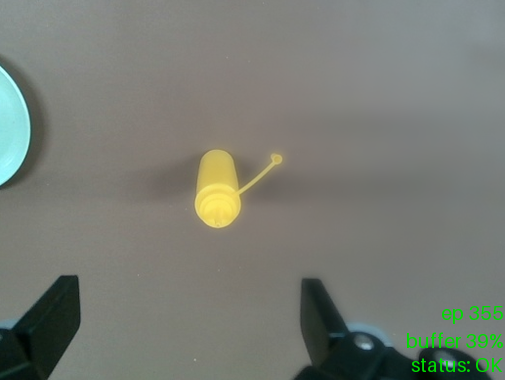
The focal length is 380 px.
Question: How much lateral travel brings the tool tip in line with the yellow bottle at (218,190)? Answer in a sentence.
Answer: The side-to-side move that centers the gripper on the yellow bottle at (218,190) is 1.3 cm to the right.

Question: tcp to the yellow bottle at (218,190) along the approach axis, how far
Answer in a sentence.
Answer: In the gripper's forward direction, the gap from the tips to the yellow bottle at (218,190) measures 22.0 cm.

